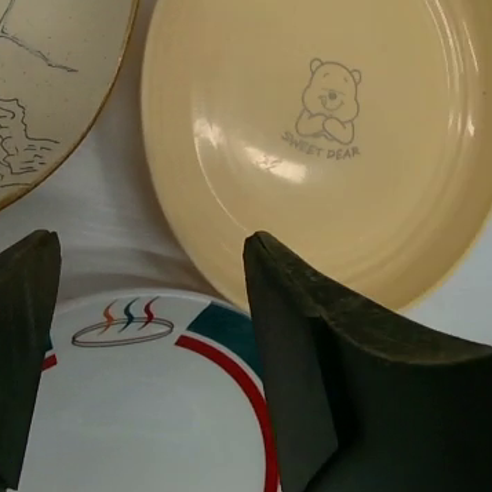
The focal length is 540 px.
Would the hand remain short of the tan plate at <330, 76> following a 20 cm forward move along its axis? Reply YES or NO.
NO
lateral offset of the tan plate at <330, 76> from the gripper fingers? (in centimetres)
right 7.9 cm
